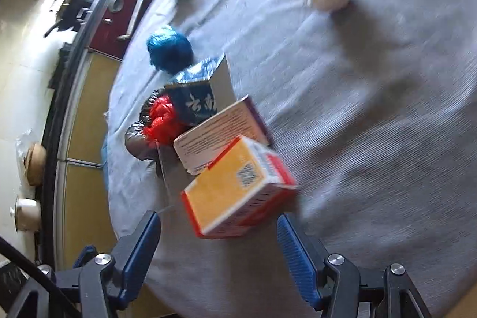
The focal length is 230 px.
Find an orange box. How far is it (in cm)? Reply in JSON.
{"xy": [239, 186], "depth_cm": 15.9}
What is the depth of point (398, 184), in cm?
11.5
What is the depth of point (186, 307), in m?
0.241
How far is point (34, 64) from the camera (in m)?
0.929
